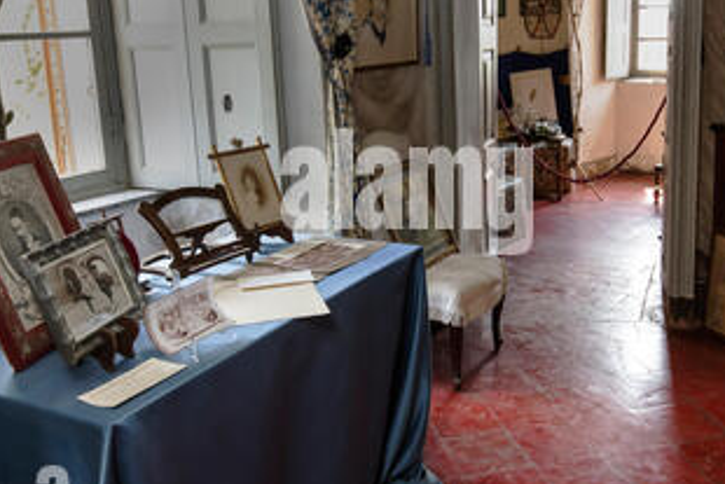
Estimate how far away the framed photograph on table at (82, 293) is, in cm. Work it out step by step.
Edges: (57, 240), (111, 367)
Real span ≈ 33.8 cm
Span in the image = √((111 - 57)² + (367 - 240)²) = 138 px
Focal length ≈ 830 px
Depth = focal length · real span / span in the image = 830 · 33.8 / 138 = 203.3 cm
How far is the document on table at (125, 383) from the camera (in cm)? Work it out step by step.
Edges: (88, 405), (172, 361)
Real span ≈ 21.6 cm
Span in the image = √((172 - 88)² + (405 - 361)²) = 95 px
Depth = focal length · real span / span in the image = 830 · 21.6 / 95 = 188.7 cm
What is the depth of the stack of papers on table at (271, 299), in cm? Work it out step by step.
Edges: (214, 307), (323, 296)
Real span ≈ 32.0 cm
Span in the image = √((323 - 214)² + (307 - 296)²) = 110 px
Depth = focal length · real span / span in the image = 830 · 32.0 / 110 = 241.5 cm
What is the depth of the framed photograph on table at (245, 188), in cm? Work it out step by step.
Edges: (239, 147), (260, 233)
Real span ≈ 31.1 cm
Span in the image = √((260 - 239)² + (233 - 147)²) = 89 px
Depth = focal length · real span / span in the image = 830 · 31.1 / 89 = 290.0 cm
